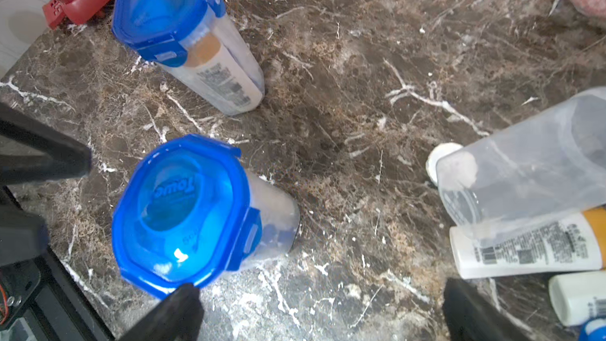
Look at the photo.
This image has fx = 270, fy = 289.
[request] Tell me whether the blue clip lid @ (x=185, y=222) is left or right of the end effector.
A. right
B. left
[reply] B.
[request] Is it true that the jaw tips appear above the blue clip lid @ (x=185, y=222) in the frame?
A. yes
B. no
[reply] B.
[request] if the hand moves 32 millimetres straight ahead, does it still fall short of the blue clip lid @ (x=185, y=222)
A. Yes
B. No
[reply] A.
